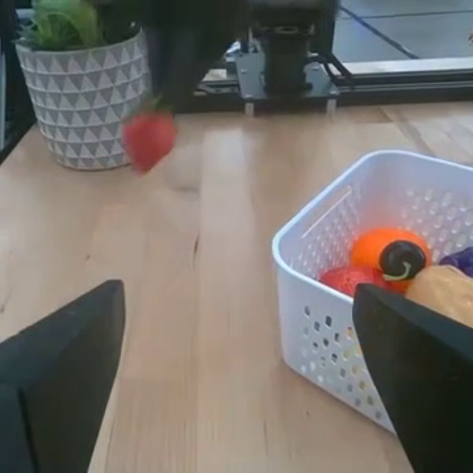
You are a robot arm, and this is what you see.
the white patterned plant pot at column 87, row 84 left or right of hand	Left.
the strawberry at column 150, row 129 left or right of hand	Left.
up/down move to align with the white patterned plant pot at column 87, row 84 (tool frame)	Up 2 in.
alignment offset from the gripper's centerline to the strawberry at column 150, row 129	Left 2 in / up 1 in.
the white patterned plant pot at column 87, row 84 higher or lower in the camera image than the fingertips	Higher.
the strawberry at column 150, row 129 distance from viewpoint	11 in.
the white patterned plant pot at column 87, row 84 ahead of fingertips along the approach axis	13 in.
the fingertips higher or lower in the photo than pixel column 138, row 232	Lower.
